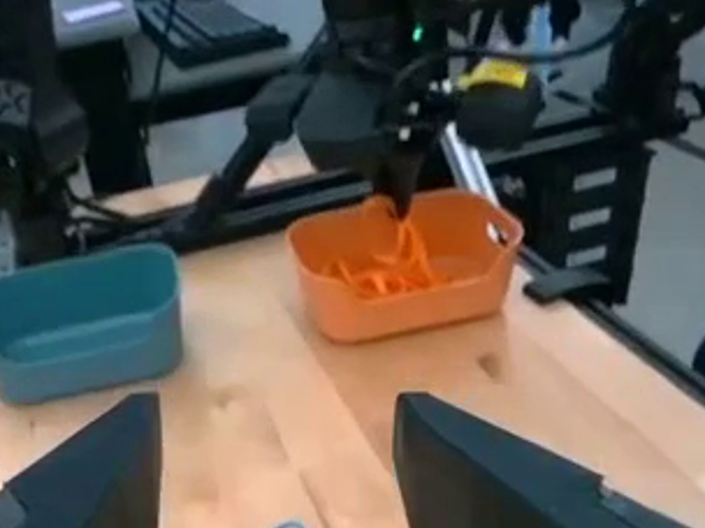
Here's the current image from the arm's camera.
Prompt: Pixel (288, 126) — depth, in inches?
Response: That's 20.2 in.

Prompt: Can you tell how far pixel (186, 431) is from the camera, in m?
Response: Its depth is about 0.462 m.

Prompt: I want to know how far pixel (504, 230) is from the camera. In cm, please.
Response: 56.3 cm, roughly.

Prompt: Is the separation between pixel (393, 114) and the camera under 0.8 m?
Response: Yes.

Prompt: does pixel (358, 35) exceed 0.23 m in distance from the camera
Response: Yes.

